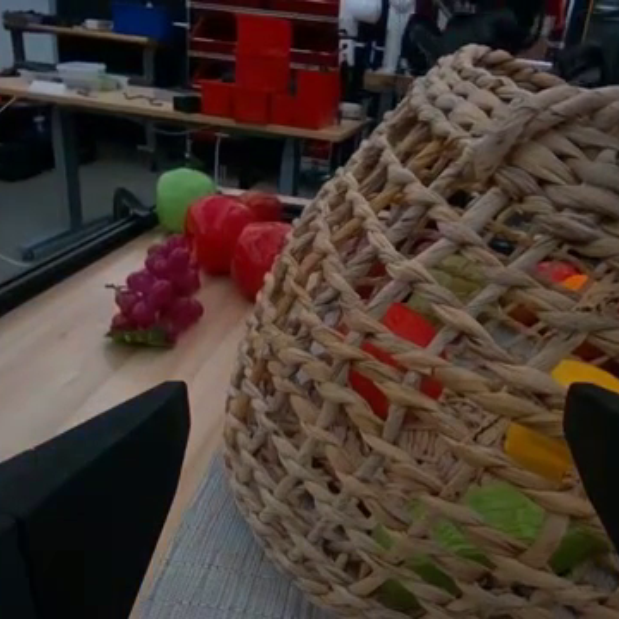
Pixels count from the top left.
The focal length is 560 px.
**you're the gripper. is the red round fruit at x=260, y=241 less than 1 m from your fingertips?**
yes

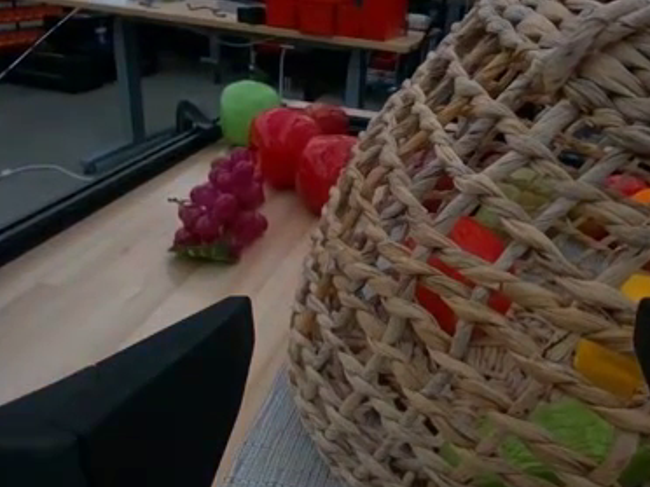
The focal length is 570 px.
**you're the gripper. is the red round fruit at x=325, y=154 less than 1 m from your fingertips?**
yes

